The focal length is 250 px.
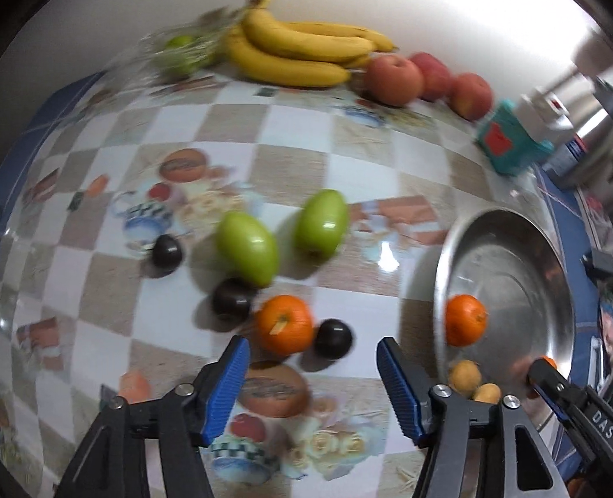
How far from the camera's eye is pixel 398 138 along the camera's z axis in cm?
24.2

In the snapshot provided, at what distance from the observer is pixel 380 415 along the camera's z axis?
145 mm

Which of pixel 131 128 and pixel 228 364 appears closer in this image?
pixel 228 364

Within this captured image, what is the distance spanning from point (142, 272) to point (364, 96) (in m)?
0.307

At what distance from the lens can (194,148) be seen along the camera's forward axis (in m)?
0.211

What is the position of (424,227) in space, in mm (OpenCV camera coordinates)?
(104, -20, 205)

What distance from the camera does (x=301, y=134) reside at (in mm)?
225

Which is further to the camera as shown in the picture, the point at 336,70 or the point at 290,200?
the point at 336,70

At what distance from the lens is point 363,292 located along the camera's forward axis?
0.179m

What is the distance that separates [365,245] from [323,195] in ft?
0.174

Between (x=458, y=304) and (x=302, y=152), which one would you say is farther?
(x=302, y=152)

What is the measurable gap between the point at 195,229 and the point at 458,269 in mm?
220

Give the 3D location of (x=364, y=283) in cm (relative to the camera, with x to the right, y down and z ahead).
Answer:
(4.3, 2.5, 18.1)

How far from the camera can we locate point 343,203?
173 millimetres

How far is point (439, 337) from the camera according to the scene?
13.9 cm

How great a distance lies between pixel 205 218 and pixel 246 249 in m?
0.066

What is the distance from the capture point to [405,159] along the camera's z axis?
0.231 metres

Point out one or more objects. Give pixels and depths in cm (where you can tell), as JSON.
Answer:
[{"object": "dark plum", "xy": [333, 338], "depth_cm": 14.5}, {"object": "bagged green fruit", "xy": [181, 57]}]
